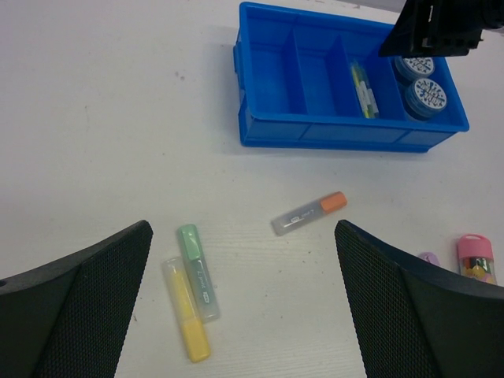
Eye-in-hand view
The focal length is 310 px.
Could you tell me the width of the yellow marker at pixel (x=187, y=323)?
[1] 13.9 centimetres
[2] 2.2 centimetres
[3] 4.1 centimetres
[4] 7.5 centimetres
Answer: 2
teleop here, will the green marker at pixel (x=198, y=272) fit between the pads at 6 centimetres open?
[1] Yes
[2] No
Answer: 1
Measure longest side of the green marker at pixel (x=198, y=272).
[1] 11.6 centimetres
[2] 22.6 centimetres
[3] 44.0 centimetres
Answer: 1
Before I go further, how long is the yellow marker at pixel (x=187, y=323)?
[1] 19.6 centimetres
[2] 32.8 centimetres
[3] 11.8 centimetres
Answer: 3
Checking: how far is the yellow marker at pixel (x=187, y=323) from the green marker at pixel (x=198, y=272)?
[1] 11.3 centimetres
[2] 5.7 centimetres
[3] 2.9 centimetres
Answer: 2
